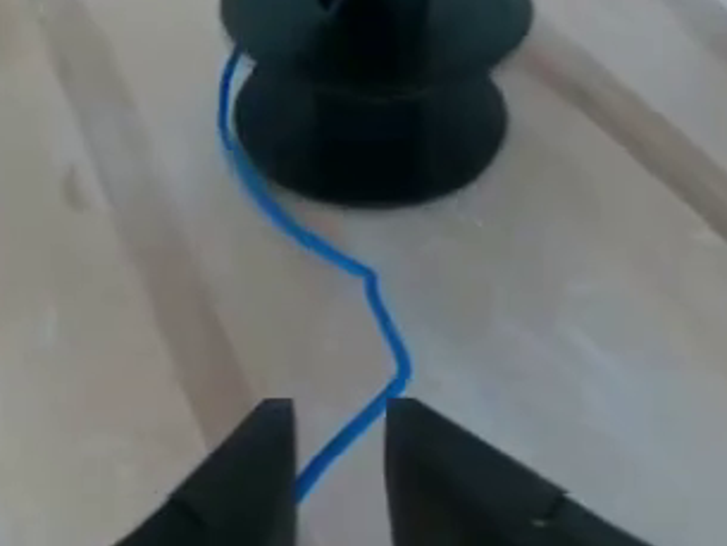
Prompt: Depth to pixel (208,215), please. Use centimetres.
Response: I'd say 17.0 cm.

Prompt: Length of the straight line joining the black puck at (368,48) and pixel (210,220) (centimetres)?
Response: It's about 5.0 cm.

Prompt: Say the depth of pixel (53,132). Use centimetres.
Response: Close to 18.8 cm.

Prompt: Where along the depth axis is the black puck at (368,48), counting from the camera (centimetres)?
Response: The camera is 15.6 cm from the black puck at (368,48).

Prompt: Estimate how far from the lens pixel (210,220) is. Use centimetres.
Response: It's 16.9 cm away.

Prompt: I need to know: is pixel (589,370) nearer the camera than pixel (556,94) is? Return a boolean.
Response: true

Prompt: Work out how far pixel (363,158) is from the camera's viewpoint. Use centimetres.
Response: The depth is 17.6 cm.

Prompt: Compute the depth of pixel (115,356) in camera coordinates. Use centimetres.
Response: About 14.6 cm from the camera.

